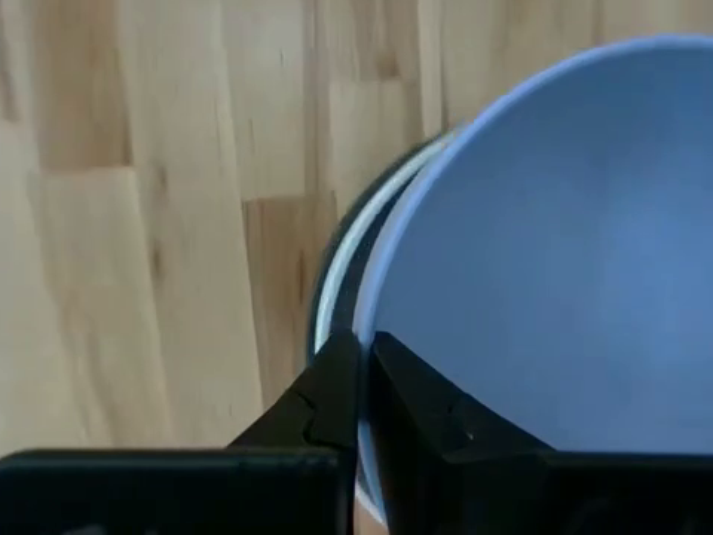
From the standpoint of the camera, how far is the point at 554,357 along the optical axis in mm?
151

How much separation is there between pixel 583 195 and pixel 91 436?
228 millimetres

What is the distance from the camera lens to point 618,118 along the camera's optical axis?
0.424ft

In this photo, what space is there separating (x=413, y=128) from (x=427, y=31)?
44 mm

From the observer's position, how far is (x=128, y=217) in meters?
0.208

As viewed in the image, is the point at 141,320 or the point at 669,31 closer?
the point at 141,320

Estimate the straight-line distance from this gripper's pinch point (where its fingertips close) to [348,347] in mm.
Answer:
17

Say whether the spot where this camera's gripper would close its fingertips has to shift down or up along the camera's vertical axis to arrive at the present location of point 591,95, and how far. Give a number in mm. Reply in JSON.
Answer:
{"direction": "up", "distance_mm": 62}

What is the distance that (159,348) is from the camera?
0.719 ft

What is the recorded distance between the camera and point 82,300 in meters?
0.208

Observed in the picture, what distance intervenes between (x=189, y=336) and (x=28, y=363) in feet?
0.236

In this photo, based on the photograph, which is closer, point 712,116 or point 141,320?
point 712,116

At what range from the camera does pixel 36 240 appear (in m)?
0.200

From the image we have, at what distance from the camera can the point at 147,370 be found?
0.219 metres

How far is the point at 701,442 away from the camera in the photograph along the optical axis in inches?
6.33

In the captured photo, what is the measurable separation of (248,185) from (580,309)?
5.69 inches

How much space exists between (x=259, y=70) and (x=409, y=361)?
0.561 ft

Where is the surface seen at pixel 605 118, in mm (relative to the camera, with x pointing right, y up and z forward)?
(64, 39, 128)

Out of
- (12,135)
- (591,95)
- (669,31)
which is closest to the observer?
(591,95)

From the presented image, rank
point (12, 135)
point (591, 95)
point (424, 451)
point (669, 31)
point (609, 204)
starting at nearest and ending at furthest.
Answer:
point (424, 451)
point (591, 95)
point (609, 204)
point (12, 135)
point (669, 31)

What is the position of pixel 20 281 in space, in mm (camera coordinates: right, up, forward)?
(-148, -6, 201)

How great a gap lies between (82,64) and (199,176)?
0.216 ft

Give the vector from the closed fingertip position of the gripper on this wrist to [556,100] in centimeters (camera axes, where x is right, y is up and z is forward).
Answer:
(4.6, 6.1, 1.0)

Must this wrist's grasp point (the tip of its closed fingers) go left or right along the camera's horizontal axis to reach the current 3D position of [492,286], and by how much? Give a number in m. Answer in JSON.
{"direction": "right", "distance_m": 0.035}

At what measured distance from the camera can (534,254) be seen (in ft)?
0.466

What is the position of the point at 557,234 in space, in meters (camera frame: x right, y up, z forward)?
(0.058, 0.010, 0.143)
